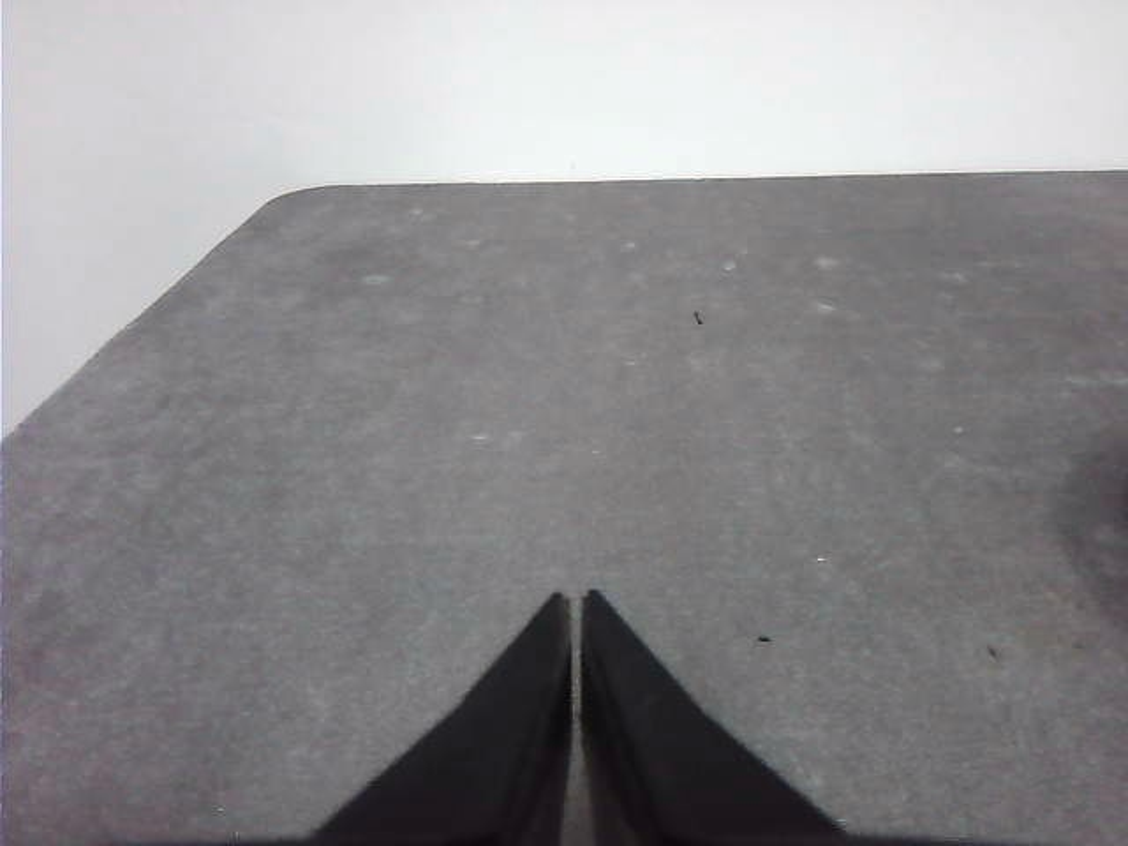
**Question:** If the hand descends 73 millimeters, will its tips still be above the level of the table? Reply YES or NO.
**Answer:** YES.

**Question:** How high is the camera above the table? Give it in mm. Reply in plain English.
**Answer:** The camera is at 209 millimeters.

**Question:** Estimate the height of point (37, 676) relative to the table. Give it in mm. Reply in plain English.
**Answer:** It's 0 millimeters up.

